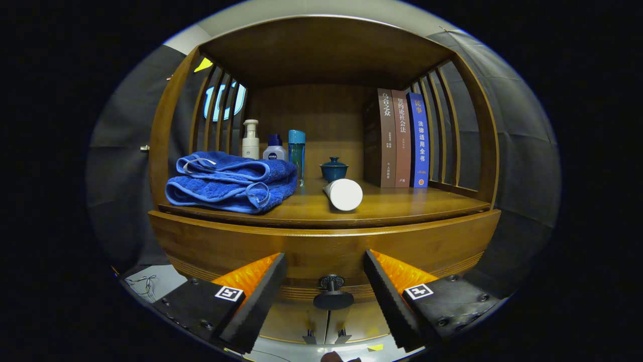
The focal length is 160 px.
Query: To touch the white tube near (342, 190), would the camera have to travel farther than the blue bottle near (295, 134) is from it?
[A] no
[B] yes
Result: [A]
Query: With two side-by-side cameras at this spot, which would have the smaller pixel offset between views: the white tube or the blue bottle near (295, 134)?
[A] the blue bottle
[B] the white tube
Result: [A]
